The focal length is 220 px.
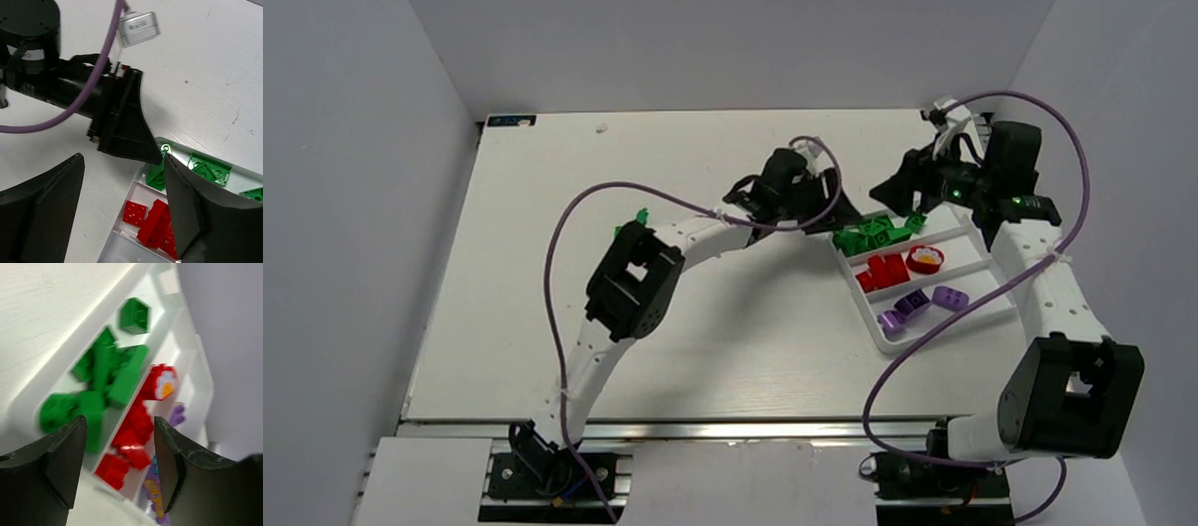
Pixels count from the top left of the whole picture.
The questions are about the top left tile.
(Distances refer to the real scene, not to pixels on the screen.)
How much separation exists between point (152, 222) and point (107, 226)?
0.290ft

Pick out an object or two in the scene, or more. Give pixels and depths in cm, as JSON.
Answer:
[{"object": "green bricks", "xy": [206, 167], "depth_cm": 33.2}]

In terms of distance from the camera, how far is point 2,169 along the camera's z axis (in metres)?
0.432

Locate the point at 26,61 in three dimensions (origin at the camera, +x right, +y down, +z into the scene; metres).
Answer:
(-0.097, -0.064, 0.198)

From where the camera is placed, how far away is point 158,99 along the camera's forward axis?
1.331ft

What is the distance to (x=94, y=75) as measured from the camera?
0.219 m

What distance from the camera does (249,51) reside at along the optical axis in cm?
39.5

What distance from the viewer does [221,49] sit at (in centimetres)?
40.9

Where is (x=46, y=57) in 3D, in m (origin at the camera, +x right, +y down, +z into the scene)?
(-0.079, -0.069, 0.200)

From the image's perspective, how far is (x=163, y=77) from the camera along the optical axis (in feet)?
1.370

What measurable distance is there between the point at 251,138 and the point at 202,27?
24.6cm

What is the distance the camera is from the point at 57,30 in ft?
0.606

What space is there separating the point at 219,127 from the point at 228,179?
89mm

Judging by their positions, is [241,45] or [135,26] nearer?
[135,26]

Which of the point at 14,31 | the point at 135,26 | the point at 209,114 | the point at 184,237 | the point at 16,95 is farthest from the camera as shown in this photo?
the point at 16,95

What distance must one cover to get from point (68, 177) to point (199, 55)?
38.8cm

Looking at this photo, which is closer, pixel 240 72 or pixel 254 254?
pixel 254 254

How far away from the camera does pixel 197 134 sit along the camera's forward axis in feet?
1.207
